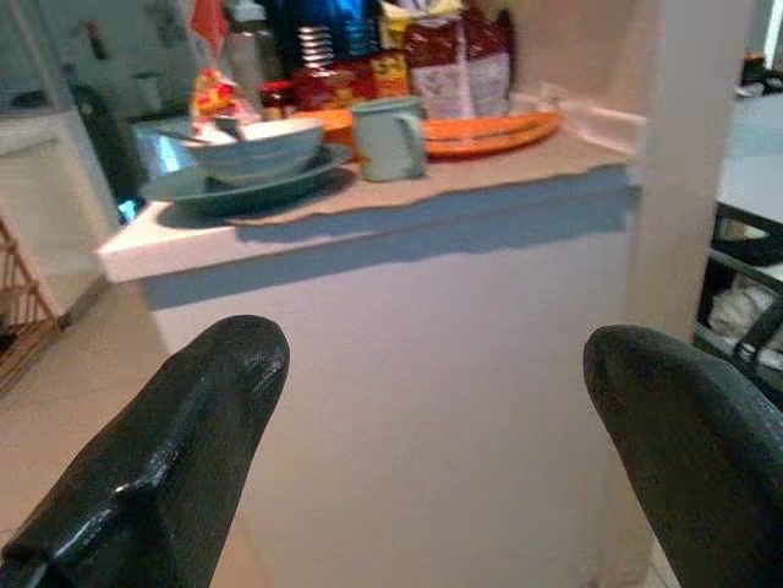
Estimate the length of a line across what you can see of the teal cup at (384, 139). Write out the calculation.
Actual size ≈ 7.5 cm
Endpoints: (354, 142), (423, 136)
Size in pixels = √((423 - 354)² + (142 - 136)²) = 69 px
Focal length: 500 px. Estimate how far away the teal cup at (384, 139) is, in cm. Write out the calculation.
Depth = focal length × actual size / size in pixels = 500 × 7.5 / 69 = 54.3 cm
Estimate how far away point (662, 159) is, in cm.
56.0
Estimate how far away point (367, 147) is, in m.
0.55
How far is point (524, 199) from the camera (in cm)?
53.3
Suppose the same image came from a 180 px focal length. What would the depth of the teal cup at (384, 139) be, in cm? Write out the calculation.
Depth = focal length × actual size / size in pixels = 180 × 7.5 / 69 = 19.6 cm
